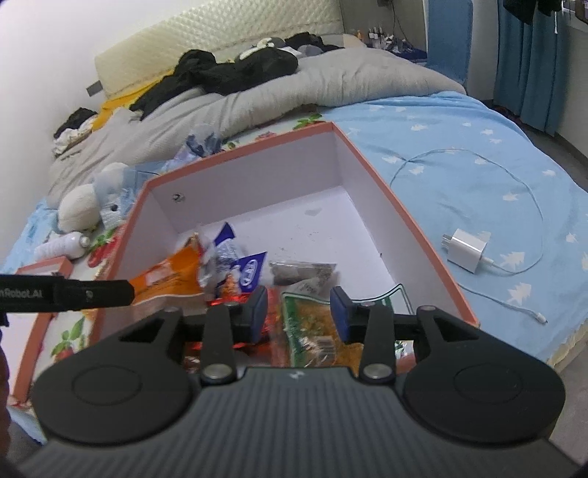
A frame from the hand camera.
(1) camera to the white charger located at (470, 250) distance pls
A rough figure will do. Reply in plain English.
Solution: Maybe 26 cm.
(2) Say the depth of the green packet located at (312, 323). A rough figure will do. Reply in plain English.
Solution: 24 cm, roughly.
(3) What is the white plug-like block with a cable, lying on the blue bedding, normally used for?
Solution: It is normally used to supply power to or charge an electronic device.
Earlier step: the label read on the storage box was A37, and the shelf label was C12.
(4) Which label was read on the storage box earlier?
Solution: It was A37.
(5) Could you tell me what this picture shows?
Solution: A black gripper is held over an open box containing several colourful packets, which sits on a bed with blue patterned bedding and has a white charger and cable beside it.
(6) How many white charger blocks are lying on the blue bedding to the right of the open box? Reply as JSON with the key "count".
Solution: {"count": 1}
(7) The spot at (392, 25) nearer to the lens than the spot at (407, 182)? Return a boolean.
Solution: False
(8) distance camera the bed located at (459, 146)
A rough figure will do. Reply in plain English.
Solution: Approximately 46 cm.
